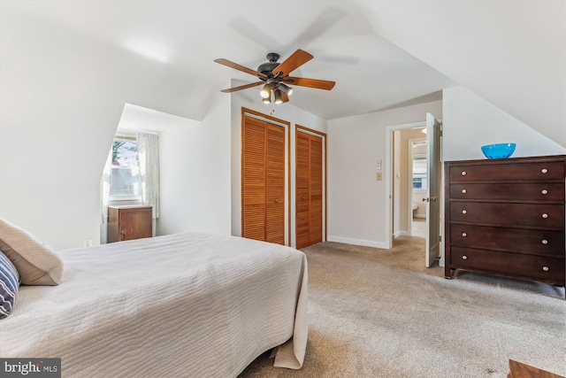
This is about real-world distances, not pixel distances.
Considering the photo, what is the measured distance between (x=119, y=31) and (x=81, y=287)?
2.14m

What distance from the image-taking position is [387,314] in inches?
84.6

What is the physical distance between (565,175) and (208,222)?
3921 mm

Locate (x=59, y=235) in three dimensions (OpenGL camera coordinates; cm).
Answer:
(-251, -52, -289)

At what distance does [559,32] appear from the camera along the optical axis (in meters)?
0.95

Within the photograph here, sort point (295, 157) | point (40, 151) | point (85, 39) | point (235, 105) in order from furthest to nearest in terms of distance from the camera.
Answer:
point (295, 157) > point (235, 105) > point (40, 151) > point (85, 39)

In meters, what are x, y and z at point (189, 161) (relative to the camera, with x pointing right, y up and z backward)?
(-1.41, 0.41, -3.88)

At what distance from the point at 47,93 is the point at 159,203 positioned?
2.29 m

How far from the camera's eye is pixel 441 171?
4066 mm

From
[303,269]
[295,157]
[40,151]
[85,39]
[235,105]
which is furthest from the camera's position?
[295,157]

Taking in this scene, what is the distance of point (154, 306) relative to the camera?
3.13 feet

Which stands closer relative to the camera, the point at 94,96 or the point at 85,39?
the point at 85,39

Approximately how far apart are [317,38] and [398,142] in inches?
154

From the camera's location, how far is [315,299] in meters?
2.45

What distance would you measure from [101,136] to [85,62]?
0.85 metres

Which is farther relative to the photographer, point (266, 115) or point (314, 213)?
point (314, 213)

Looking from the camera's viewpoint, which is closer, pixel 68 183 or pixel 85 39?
pixel 85 39

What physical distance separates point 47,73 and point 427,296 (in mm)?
4057

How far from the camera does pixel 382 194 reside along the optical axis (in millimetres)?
4602

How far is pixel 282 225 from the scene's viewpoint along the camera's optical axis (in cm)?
424

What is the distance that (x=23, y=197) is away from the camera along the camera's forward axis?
2592 mm

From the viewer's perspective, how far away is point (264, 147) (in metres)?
3.91

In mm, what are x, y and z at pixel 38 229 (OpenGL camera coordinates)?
(-2614, -435, -2744)
